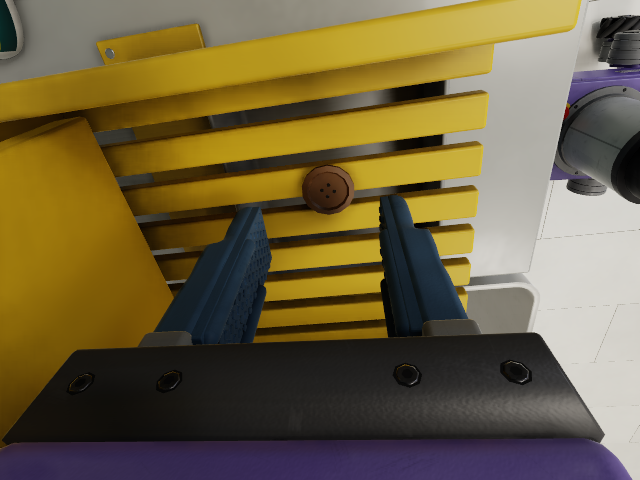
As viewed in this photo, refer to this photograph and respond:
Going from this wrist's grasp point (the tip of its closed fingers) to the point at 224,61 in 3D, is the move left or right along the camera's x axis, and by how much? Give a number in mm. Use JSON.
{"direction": "left", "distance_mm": 32}

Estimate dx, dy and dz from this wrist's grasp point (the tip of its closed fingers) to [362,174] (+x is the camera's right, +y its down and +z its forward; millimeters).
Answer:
(23, -32, 37)

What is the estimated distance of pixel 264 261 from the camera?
14.7 cm

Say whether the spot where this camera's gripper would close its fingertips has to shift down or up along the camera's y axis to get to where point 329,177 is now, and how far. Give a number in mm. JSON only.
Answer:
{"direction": "up", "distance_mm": 30}

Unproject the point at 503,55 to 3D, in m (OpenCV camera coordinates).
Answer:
(0.150, -0.150, 0.278)

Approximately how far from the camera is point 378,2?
26.3 centimetres

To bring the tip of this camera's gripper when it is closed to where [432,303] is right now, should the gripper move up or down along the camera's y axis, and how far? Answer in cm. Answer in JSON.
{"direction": "down", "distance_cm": 2.1}

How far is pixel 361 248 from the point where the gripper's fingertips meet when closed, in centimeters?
6.9

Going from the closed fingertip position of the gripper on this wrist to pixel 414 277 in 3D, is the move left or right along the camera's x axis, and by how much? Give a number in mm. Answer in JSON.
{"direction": "right", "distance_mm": 25}

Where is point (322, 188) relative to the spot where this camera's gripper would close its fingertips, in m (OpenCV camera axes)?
(0.000, -0.024, 0.039)

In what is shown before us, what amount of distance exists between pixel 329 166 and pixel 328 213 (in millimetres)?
29

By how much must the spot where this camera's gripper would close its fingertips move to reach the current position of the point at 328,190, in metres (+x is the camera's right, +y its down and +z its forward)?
(0.004, -0.023, 0.039)

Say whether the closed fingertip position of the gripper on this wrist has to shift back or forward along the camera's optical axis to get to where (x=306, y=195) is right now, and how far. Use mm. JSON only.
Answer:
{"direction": "forward", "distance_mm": 40}

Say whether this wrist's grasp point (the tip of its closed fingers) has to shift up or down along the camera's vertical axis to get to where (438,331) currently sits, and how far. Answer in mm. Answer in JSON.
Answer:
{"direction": "down", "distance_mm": 25}

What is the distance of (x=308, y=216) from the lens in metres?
0.21

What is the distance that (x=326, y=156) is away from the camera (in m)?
0.33

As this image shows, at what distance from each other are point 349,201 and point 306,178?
2.8 cm

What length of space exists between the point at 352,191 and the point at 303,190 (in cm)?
2.8

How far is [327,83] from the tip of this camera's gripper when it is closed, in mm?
73

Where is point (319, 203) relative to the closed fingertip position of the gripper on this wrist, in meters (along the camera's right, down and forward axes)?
(-0.001, -0.016, 0.044)
